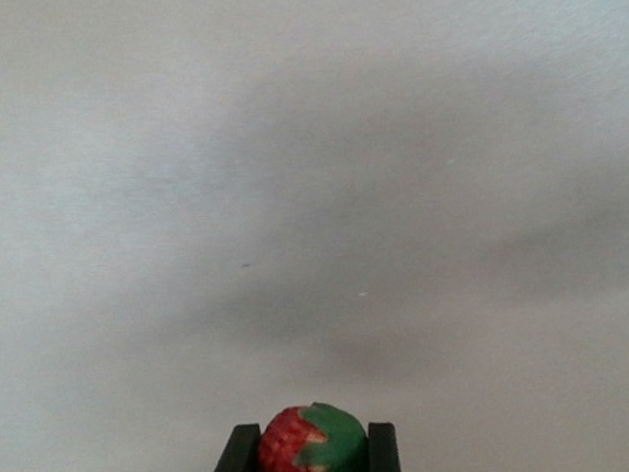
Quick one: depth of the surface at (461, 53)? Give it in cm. 21.5
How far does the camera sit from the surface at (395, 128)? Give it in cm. 23.2
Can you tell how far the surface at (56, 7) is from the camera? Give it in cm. 25.9
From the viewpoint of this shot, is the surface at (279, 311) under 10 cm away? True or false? false
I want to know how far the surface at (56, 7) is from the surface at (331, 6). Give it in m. 0.128
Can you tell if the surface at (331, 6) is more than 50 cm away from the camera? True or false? false
